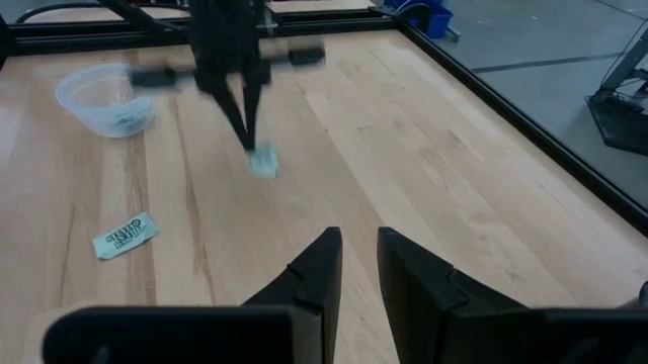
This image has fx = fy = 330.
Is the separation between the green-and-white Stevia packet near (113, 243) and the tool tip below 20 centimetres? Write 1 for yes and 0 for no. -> 0
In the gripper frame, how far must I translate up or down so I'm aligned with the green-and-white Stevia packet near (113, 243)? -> 10.7 centimetres down
